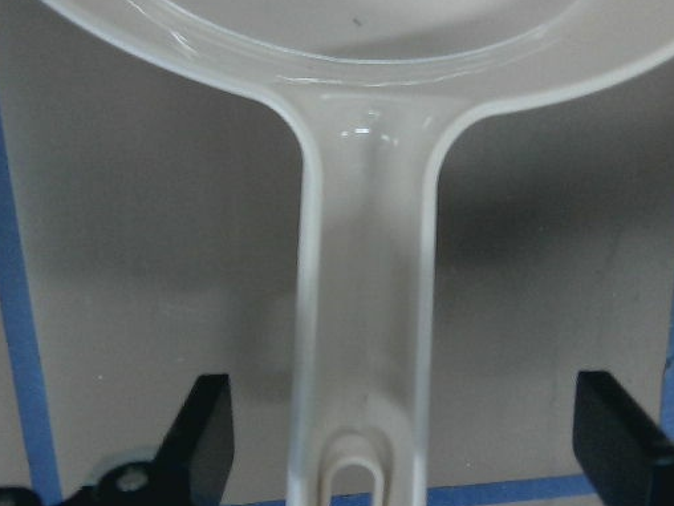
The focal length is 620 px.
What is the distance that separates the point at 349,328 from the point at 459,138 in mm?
88

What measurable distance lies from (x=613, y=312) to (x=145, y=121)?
0.177 metres

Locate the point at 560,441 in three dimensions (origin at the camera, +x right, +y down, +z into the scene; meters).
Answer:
(0.086, 0.073, 0.239)

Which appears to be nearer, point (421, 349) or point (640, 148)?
point (421, 349)

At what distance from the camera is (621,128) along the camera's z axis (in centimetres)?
20.8

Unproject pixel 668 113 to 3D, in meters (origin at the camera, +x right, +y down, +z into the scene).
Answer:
(0.114, -0.048, 0.208)

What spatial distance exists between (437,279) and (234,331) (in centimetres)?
7.3

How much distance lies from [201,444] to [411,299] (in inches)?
2.38

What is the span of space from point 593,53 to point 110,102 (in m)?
0.146

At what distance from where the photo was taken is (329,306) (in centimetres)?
14.8

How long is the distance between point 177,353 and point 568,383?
0.473 ft

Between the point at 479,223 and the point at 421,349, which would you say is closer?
the point at 421,349

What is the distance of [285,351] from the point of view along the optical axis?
0.221 metres

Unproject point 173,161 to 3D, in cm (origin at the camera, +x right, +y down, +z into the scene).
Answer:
(-5.3, -3.0, 20.1)

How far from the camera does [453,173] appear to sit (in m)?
0.208

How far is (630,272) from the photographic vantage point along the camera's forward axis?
0.223 metres

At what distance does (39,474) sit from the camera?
22.7 centimetres

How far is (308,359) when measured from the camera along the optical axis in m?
0.146

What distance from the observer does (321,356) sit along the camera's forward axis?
14.7 cm

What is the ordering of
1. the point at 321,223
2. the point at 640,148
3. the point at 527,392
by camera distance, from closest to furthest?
the point at 321,223
the point at 640,148
the point at 527,392

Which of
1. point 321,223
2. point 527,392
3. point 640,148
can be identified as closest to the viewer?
point 321,223

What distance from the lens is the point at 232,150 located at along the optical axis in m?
0.201

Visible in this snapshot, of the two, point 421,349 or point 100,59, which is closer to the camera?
point 421,349
